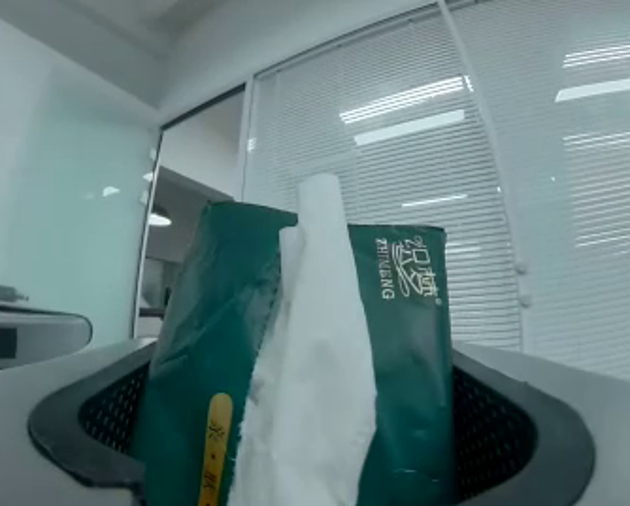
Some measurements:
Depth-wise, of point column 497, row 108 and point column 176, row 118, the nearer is point column 497, row 108.
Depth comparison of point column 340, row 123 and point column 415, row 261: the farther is point column 340, row 123.
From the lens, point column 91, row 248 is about 143.8 cm away.
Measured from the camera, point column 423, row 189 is 95.8 cm away.
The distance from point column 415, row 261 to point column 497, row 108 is 109.5 cm.
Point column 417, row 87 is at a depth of 100.4 cm.
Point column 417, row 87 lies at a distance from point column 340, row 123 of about 36.4 cm.
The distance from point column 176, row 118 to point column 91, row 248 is 106.5 cm.
